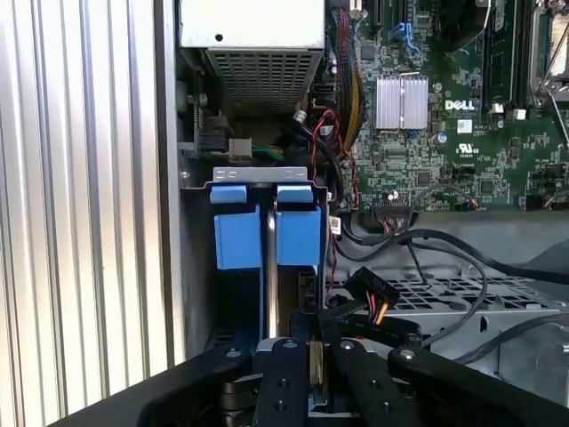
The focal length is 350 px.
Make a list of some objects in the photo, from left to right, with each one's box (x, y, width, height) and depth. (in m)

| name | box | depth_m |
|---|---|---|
| silver heat sink | [180, 0, 145, 116] | 0.160 |
| multicolored wire bundle | [252, 145, 32, 16] | 0.240 |
| multicolored wire bundle | [313, 8, 52, 280] | 0.235 |
| green motherboard | [341, 0, 228, 212] | 0.309 |
| black cable | [341, 214, 50, 32] | 0.303 |
| black power connector | [344, 267, 55, 40] | 0.168 |
| multicolored wire bundle | [366, 291, 23, 35] | 0.167 |
| silver heat sink | [373, 75, 56, 55] | 0.295 |
| black cable | [409, 244, 79, 104] | 0.235 |
| black cooling fan | [438, 0, 53, 52] | 0.245 |
| black cable | [454, 313, 115, 52] | 0.229 |

